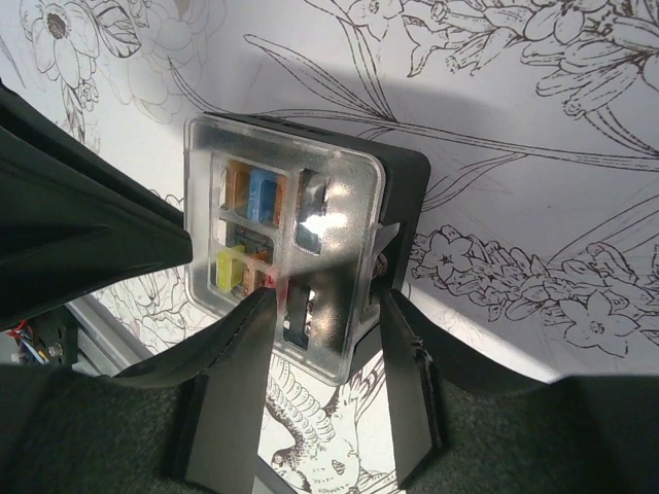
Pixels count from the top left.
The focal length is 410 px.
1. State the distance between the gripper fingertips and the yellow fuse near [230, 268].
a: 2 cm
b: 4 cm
b
